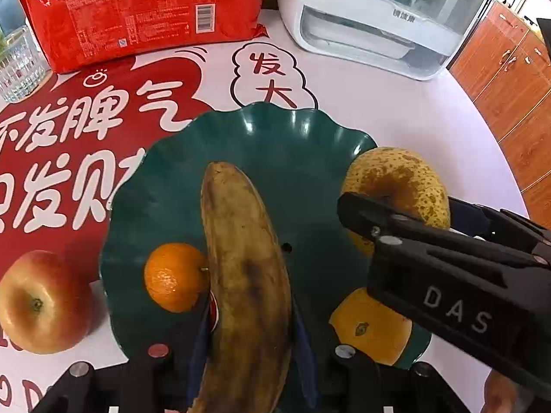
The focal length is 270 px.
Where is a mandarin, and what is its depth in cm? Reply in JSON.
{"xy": [174, 278], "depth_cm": 13.7}
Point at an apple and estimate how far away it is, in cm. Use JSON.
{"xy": [43, 299], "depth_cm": 11.4}
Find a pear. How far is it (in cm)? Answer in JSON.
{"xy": [396, 178], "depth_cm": 12.0}
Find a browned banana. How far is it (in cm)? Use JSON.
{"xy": [244, 286], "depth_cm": 9.9}
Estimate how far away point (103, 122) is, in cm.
21.9
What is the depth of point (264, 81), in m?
0.253
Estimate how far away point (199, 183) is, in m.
0.188
